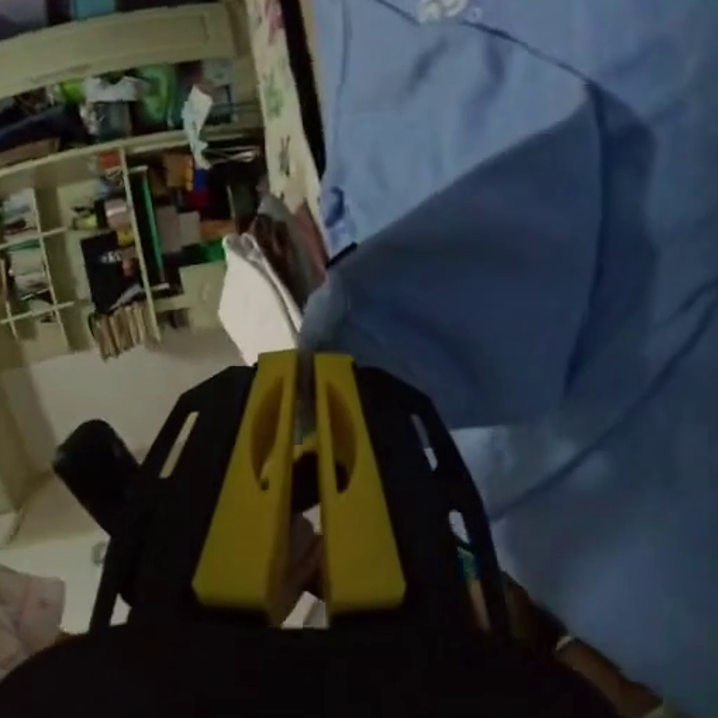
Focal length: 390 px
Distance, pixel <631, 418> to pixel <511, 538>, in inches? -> 8.3
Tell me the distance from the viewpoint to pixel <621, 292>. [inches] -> 9.9
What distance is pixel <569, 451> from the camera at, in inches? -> 12.5
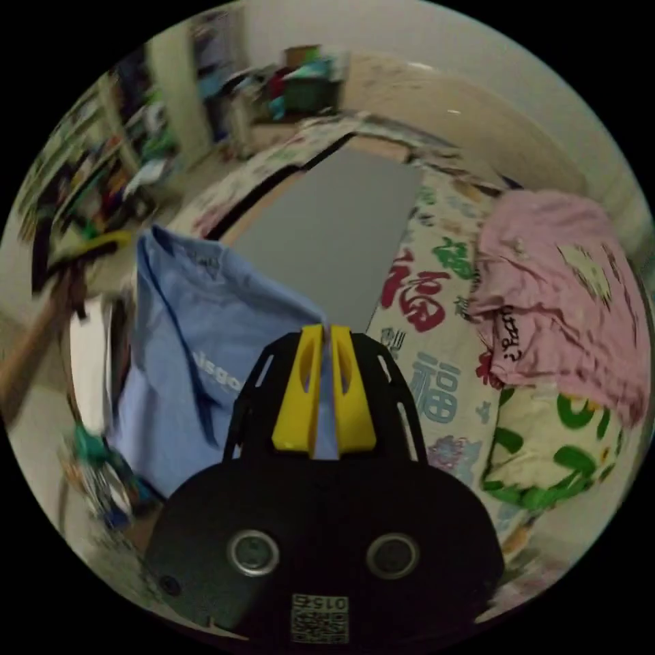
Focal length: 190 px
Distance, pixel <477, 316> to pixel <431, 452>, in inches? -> 13.2
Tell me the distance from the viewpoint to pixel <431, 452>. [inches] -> 12.7
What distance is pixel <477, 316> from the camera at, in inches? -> 15.3
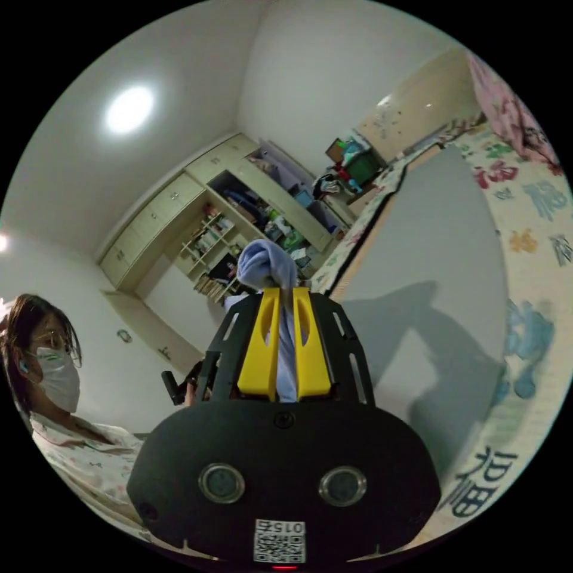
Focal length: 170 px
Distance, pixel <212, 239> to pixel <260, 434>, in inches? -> 138.0
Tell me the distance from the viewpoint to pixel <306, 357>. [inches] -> 2.8
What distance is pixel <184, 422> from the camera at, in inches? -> 1.5
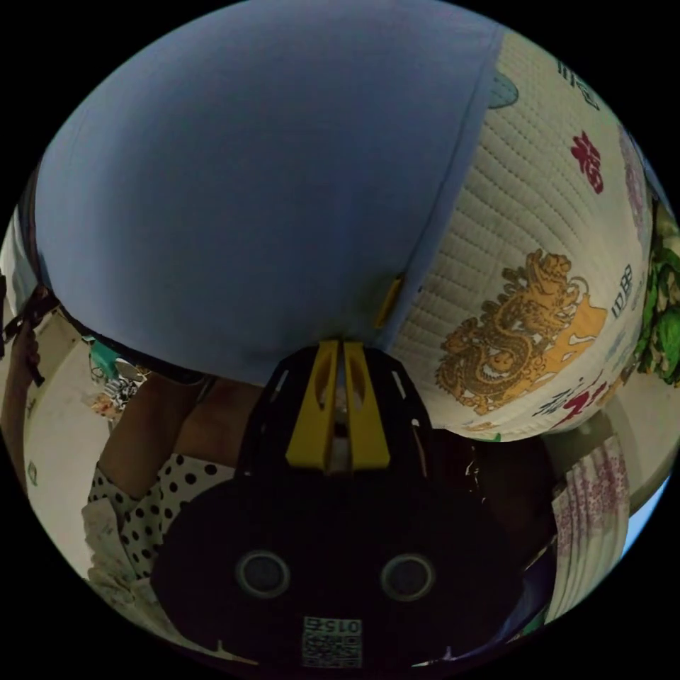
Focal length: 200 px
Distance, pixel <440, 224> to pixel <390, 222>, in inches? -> 1.0
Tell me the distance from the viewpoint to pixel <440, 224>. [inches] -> 3.1
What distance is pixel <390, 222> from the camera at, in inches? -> 3.3
